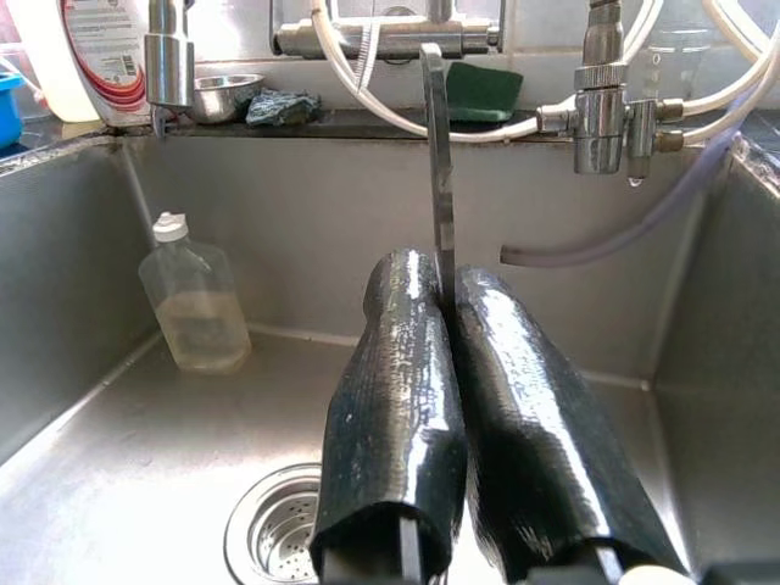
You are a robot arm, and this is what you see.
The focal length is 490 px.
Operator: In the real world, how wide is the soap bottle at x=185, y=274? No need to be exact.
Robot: 0.09 m
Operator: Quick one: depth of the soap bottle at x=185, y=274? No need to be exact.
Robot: 0.47 m
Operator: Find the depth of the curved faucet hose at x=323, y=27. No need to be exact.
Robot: 0.38 m
